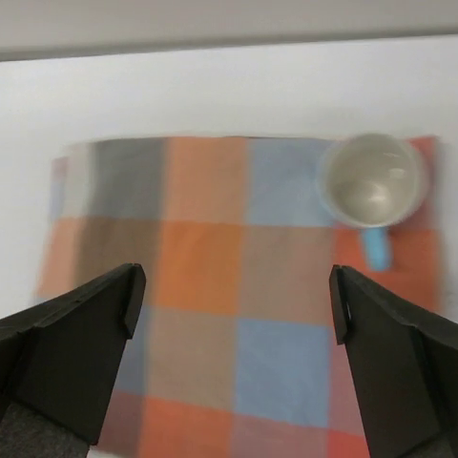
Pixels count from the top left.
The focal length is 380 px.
Question: To nudge the cup near [373, 176] with the gripper, which way should the gripper head, right or left, from the camera's view?
Answer: right

Question: Suppose another picture is butted against this photo's right edge. Is the cup near [373, 176] nearer that shared border than the opposite edge?
Answer: yes

